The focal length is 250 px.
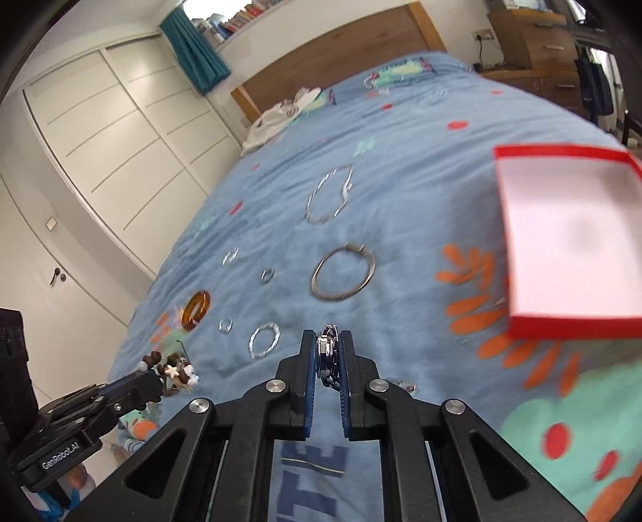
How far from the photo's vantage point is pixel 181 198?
4.310ft

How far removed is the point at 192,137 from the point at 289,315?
1832 mm

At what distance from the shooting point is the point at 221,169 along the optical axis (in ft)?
5.449

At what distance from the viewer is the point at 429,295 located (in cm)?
18.5

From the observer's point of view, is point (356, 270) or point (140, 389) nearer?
point (140, 389)

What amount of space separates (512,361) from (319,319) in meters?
0.171

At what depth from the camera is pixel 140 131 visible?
1.023m

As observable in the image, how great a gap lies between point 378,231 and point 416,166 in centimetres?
14.0

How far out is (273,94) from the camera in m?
1.456

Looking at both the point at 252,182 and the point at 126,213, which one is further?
the point at 126,213

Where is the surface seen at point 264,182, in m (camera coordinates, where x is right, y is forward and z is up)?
(-0.169, 0.621, 0.247)

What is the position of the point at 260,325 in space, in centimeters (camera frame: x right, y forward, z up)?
(-7.6, 27.2, -5.9)

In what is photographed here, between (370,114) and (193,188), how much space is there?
4.194ft

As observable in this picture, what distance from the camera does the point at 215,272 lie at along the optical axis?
0.419 metres

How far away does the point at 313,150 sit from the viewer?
611mm

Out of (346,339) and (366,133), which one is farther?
(366,133)

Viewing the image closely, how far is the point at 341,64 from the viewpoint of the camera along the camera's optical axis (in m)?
1.213
